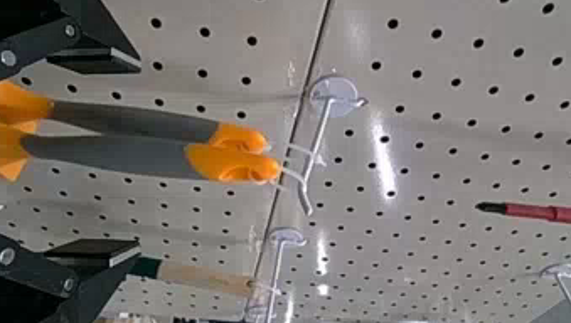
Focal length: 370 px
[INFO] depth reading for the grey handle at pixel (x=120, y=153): 7 in
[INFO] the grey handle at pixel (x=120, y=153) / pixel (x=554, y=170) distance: 13 in
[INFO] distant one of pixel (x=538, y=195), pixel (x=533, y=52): pixel (x=538, y=195)
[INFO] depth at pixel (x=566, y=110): 10 in
